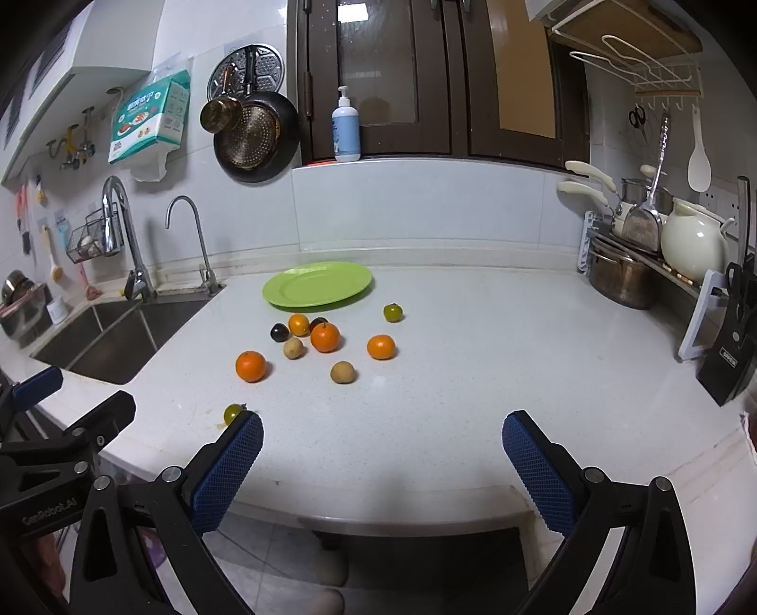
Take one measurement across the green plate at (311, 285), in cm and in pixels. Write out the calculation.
Actual size ≈ 21.9 cm
Edge pixels: (262, 294), (371, 274)
Size in pixels = √((371 − 262)² + (294 − 274)²) = 111 px
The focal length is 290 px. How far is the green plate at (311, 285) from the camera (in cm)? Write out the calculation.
Distance from the camera = focal length × actual size ÷ size in pixels = 290 × 21.9 ÷ 111 = 57.2 cm
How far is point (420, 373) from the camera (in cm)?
34.6
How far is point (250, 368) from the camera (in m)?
0.328
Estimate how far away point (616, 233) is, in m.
0.468
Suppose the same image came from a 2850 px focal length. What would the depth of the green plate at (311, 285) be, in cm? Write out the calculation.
Distance from the camera = focal length × actual size ÷ size in pixels = 2850 × 21.9 ÷ 111 = 562.3 cm
